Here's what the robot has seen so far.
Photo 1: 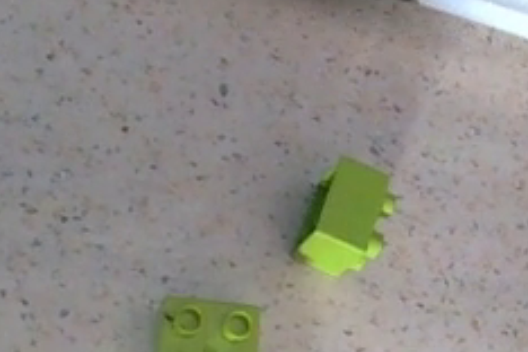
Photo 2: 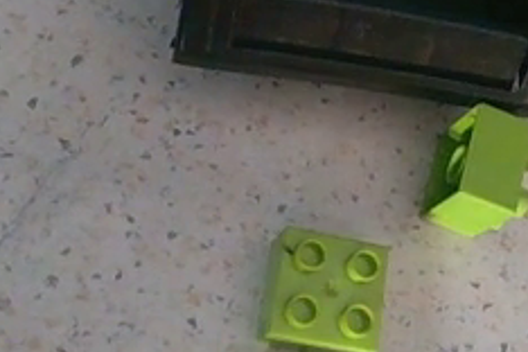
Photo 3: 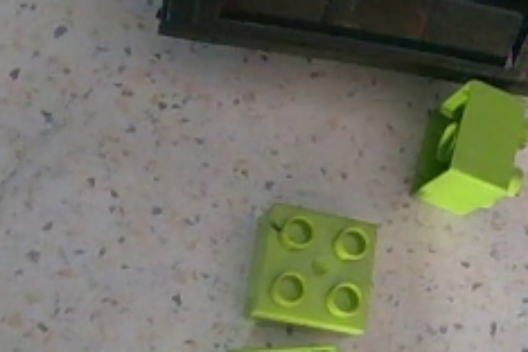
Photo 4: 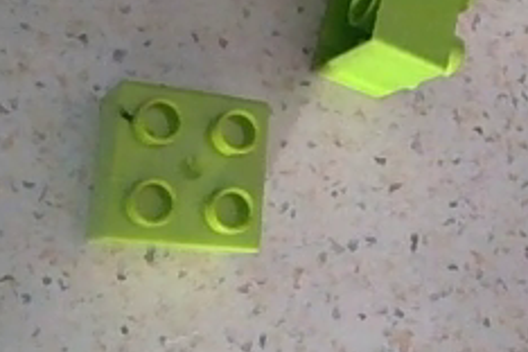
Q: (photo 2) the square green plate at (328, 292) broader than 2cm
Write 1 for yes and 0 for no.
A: 1
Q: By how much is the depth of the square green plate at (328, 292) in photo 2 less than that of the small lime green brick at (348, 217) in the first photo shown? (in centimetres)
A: 5.0cm
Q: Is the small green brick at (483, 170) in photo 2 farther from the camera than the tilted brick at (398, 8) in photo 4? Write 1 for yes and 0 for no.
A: 1
